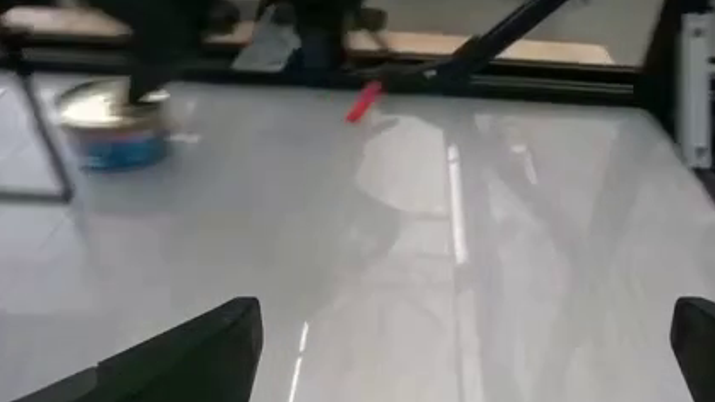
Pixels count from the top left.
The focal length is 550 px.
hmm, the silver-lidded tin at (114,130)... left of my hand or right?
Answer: Easy: left.
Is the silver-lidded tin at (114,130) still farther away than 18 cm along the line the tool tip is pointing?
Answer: yes
